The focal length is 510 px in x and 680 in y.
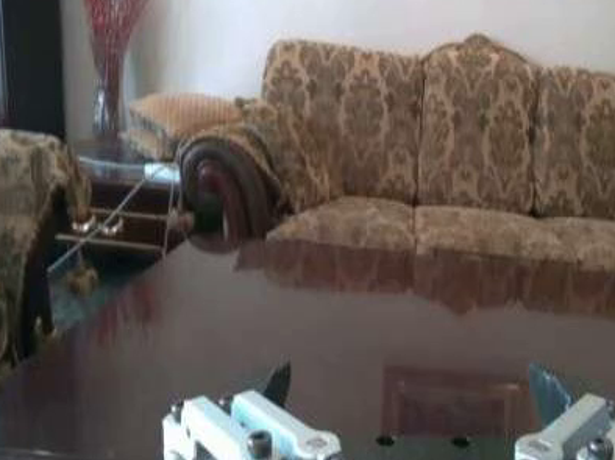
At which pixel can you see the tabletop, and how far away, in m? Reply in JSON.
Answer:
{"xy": [584, 346], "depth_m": 0.914}

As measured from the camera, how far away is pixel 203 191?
1.92m

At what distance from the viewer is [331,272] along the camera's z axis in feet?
4.10

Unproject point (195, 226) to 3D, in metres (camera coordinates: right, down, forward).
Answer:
(-0.404, -0.012, 1.973)

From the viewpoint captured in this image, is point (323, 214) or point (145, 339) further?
point (323, 214)

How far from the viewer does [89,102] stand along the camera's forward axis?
2949mm

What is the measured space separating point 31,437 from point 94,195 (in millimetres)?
1529

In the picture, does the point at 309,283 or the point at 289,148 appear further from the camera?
the point at 289,148

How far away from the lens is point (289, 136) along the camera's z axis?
2031 millimetres

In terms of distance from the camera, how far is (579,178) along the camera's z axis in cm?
214.6

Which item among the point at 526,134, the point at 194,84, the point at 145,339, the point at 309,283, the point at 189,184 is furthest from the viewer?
the point at 194,84

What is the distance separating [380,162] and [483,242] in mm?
714

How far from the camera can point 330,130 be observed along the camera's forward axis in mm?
2360

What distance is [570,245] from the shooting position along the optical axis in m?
1.79

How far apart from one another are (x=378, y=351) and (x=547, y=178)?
5.442ft

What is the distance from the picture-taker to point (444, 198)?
2.27 metres

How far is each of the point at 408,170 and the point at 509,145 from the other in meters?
0.48

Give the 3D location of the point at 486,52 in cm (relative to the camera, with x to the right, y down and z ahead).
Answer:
(85.2, -64.0, 231.1)
